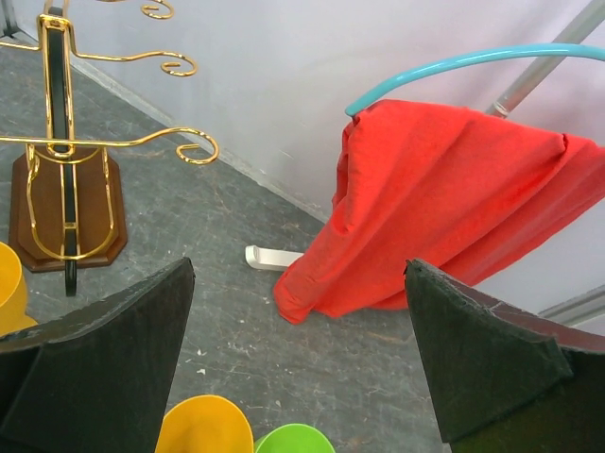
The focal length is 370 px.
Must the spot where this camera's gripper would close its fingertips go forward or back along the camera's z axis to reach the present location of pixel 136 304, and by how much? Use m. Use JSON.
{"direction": "back", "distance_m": 0.051}

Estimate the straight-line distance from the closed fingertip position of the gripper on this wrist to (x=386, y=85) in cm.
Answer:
22.6

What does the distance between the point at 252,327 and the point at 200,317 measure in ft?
0.251

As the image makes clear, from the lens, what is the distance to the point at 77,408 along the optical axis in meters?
0.072

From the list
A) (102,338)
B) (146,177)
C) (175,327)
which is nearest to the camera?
(102,338)

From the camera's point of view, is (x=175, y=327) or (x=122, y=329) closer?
(x=122, y=329)

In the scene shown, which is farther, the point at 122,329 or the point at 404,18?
the point at 404,18

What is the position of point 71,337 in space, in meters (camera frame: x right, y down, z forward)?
(-0.046, 0.022, 0.073)

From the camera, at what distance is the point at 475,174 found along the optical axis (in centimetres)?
37.8

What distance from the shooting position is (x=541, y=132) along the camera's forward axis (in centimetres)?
35.5

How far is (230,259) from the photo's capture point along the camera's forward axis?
0.592 meters

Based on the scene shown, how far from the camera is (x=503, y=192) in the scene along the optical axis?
15.97 inches

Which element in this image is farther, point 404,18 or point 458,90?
point 458,90

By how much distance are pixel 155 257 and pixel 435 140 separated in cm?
41.6

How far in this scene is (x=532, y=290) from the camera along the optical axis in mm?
692

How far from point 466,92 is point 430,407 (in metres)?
0.475

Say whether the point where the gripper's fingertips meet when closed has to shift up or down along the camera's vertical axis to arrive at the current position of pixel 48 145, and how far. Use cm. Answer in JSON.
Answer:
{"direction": "up", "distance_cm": 8.0}

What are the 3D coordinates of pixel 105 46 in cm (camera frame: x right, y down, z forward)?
(-35.2, -32.4, 65.2)

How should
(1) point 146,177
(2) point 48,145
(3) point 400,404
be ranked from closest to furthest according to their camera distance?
(2) point 48,145 < (3) point 400,404 < (1) point 146,177

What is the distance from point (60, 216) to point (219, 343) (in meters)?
0.283

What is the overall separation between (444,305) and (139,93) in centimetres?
73.0

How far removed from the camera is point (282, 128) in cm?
61.6

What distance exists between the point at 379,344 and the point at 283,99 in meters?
0.429

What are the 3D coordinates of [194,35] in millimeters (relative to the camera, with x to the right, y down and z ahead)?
(-168, -299, 568)

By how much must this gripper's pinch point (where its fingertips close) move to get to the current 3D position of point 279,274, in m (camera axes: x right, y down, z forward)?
(-0.036, 0.060, 0.463)

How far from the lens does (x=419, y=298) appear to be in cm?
13.1

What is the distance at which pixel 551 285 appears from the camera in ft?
2.196
